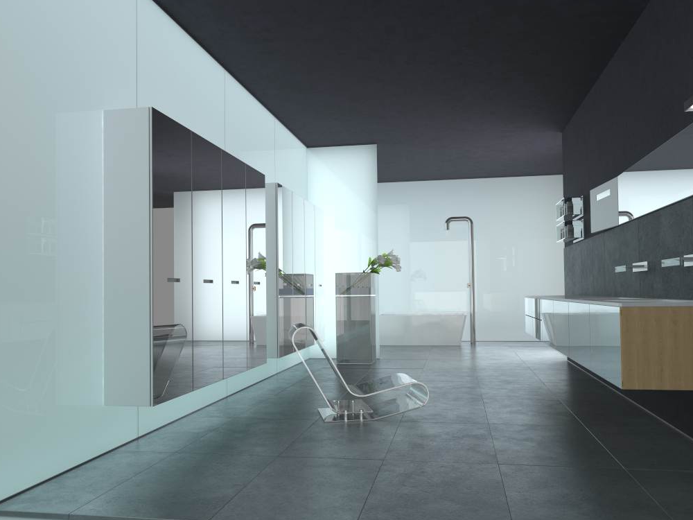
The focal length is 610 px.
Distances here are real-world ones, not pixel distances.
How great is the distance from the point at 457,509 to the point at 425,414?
101 inches

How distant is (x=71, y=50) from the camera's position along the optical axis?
4296mm

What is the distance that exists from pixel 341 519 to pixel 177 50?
4645 mm

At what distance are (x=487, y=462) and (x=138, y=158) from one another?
131 inches

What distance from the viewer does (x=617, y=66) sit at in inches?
267

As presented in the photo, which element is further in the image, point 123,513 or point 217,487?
point 217,487

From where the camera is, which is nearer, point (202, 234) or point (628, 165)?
point (202, 234)

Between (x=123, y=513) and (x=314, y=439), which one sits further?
(x=314, y=439)

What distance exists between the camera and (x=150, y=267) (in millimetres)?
4535

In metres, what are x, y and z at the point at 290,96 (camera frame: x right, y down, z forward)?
(-0.74, -2.17, 8.23)

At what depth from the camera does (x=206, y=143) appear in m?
5.58

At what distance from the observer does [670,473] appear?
3.89 m

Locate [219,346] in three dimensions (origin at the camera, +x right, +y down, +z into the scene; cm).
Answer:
(-119, 81, 575)

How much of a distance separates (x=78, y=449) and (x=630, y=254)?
5.37 meters

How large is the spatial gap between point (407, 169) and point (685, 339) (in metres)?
9.69

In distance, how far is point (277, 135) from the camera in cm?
926

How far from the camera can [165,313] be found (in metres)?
4.71

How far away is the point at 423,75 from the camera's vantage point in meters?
7.49

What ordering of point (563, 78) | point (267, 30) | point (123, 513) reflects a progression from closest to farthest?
point (123, 513), point (267, 30), point (563, 78)

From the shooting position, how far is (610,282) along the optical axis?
281 inches

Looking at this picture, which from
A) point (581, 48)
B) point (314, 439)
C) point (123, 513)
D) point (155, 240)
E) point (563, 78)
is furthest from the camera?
point (563, 78)

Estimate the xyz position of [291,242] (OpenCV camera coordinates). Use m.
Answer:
(-0.75, -0.24, 8.38)

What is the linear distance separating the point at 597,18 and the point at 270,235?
14.2 feet
